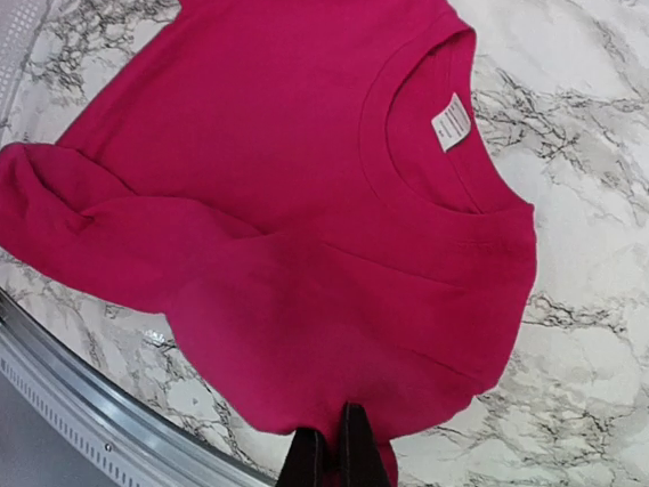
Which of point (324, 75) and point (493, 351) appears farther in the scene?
point (324, 75)

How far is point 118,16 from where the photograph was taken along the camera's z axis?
0.38m

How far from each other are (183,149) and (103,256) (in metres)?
0.12

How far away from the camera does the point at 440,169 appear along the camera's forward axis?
0.26 m

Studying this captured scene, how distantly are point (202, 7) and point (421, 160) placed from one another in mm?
267

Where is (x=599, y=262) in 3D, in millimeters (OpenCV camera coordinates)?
(194, 15, 231)

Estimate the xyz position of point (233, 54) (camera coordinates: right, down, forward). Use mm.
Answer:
(-81, -169, 317)

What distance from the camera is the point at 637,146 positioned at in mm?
222

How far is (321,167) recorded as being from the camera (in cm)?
28.9

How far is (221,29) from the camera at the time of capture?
324 millimetres

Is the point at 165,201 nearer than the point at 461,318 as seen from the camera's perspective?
No

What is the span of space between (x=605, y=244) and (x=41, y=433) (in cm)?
66.8

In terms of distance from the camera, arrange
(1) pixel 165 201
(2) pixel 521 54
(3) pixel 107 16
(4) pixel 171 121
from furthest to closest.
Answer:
(3) pixel 107 16 → (4) pixel 171 121 → (1) pixel 165 201 → (2) pixel 521 54

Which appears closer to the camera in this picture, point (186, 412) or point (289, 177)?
point (289, 177)

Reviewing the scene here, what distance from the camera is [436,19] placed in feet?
0.86

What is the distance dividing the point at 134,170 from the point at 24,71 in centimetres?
35.3

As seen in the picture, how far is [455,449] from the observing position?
0.26 meters

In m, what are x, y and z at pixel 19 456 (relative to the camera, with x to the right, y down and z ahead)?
(-0.478, 0.344, 0.428)

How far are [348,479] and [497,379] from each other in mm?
206

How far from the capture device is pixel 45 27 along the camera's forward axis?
434mm

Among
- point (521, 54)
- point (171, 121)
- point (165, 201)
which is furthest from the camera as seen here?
point (171, 121)

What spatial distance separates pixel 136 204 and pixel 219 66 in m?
0.14

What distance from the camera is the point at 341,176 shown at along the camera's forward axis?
0.28m
